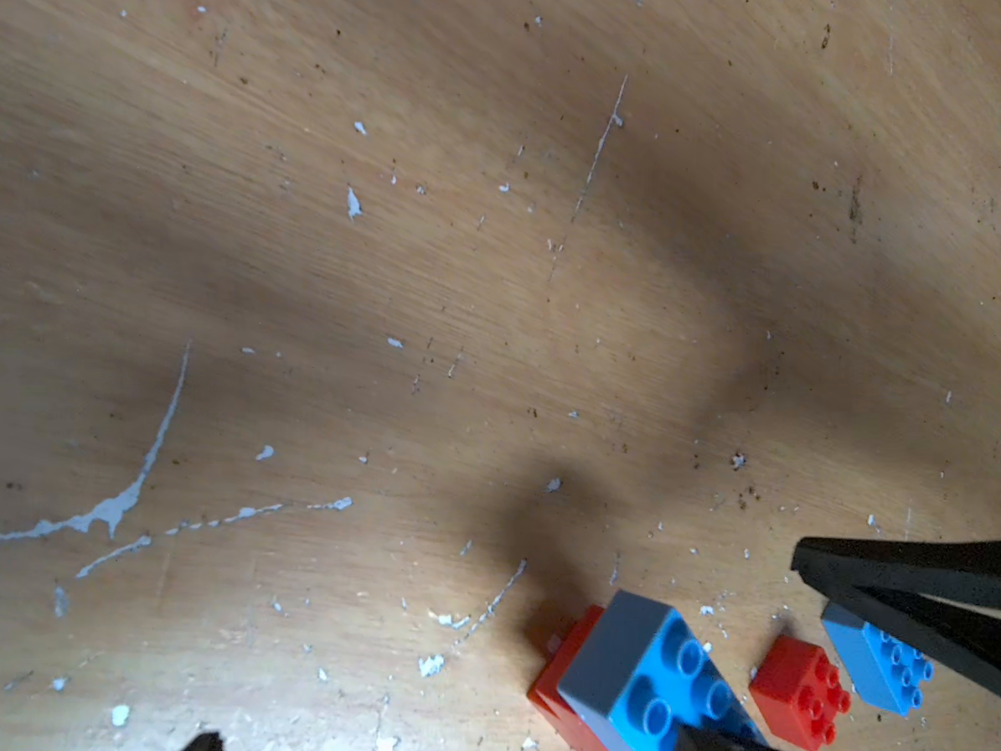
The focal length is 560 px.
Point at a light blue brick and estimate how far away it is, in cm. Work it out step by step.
Position in the image: (889, 671)
Edge pixels: (831, 641), (923, 695)
Size in the image = sqrt((923 - 831)**2 + (695 - 641)**2) = 107 px
Real size ~ 5.5 cm
Distance = focal length * real size / size in the image = 560 * 5.5 / 107 = 28.8 cm
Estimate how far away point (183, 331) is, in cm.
14.2
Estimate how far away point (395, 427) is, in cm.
17.0
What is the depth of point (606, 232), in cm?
20.9
